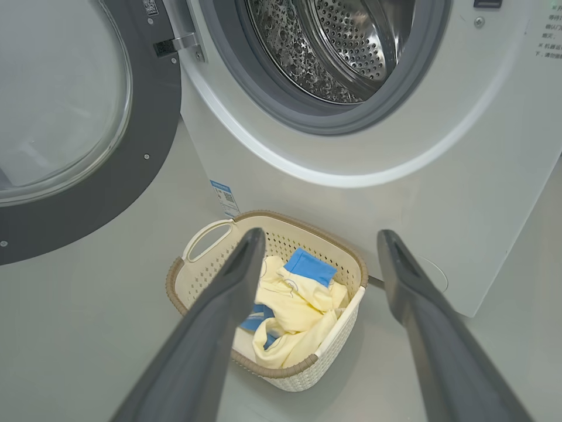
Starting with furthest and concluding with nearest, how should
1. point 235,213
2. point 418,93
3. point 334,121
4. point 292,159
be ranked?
point 235,213
point 292,159
point 334,121
point 418,93

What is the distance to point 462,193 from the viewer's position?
0.292 metres

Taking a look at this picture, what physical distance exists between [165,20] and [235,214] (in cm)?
36.8

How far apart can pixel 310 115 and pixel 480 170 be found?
8.31 inches

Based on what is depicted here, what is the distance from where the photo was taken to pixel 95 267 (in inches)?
26.43

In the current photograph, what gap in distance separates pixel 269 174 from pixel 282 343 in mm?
250

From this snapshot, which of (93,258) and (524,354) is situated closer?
(524,354)

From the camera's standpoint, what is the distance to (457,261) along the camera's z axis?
35.4 centimetres

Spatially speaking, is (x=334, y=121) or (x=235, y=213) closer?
(x=334, y=121)

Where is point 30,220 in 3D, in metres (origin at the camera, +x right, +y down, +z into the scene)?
(-0.278, 0.011, 0.339)

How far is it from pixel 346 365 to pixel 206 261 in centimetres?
27.0

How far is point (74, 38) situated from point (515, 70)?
1.405 feet

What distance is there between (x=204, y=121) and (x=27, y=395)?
0.524m

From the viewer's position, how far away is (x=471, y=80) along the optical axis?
0.778 feet

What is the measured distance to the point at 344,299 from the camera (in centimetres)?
41.5

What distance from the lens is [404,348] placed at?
0.421 meters

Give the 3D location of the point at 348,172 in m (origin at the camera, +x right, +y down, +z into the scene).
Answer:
(0.092, -0.053, 0.394)

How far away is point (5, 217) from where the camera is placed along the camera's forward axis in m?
0.323

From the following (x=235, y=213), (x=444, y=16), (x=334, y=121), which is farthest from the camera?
(x=235, y=213)

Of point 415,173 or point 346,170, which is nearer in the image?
point 415,173

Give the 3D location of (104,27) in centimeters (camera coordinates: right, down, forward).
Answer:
(-19.9, -20.8, 33.6)

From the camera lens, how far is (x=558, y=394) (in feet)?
1.102

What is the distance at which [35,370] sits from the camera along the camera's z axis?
1.676ft
